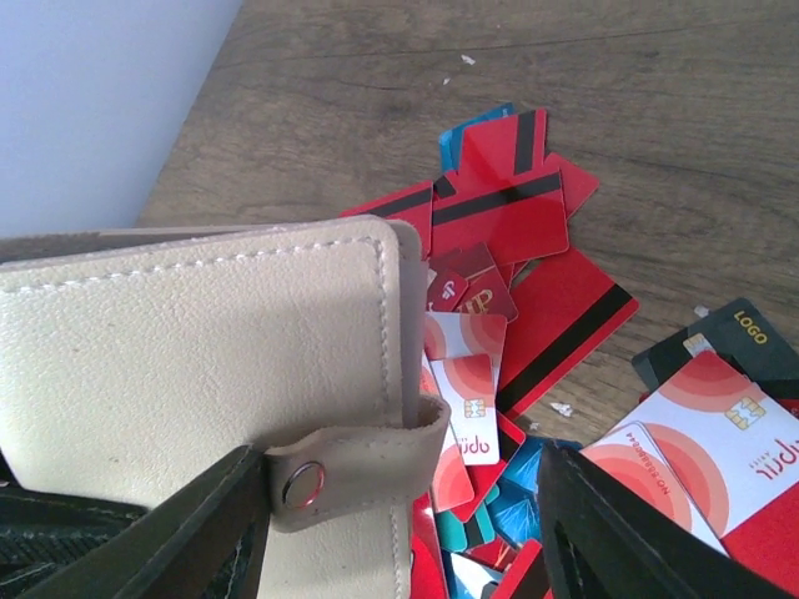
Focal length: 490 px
> Which thirds line would the card holder at (170, 352) have to cross the centre of the frame to reach: left or right?
Right.
> If the photo were rotated a quarter turn clockwise, would the red VIP card at (572, 306) end up nearer the top or bottom?
Bottom.
> If the gripper's lateral error is its position minus the red VIP card at (572, 306)'s, with leftward positive in the camera view, is that error negative or positive?
Positive.
